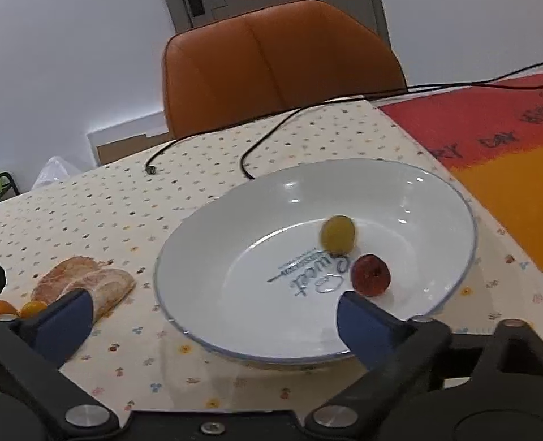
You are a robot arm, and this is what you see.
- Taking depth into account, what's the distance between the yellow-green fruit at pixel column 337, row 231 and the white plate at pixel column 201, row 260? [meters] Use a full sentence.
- The yellow-green fruit at pixel column 337, row 231 and the white plate at pixel column 201, row 260 are 0.099 m apart.
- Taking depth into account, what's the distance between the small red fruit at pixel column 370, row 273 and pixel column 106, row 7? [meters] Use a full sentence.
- The small red fruit at pixel column 370, row 273 and pixel column 106, row 7 are 1.726 m apart.
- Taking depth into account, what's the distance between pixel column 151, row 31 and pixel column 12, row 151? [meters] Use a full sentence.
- Pixel column 151, row 31 and pixel column 12, row 151 are 0.894 m apart.
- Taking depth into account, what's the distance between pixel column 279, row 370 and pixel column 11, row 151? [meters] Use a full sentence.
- Pixel column 279, row 370 and pixel column 11, row 151 are 1.994 m apart.
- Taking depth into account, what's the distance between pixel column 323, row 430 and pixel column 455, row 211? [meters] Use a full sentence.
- Pixel column 323, row 430 and pixel column 455, row 211 are 0.232 m apart.
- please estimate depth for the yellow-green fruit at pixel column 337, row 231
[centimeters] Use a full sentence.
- Looking through the camera, the yellow-green fruit at pixel column 337, row 231 is about 28.9 cm away.
